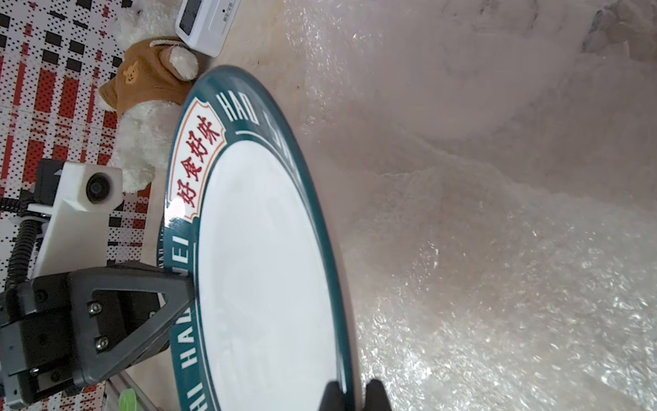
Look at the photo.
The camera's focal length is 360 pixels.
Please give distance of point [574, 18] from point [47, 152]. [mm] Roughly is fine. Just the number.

792

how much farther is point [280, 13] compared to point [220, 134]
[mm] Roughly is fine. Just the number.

299

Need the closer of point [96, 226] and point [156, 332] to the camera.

point [156, 332]

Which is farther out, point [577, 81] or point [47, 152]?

point [47, 152]

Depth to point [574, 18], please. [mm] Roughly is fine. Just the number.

228

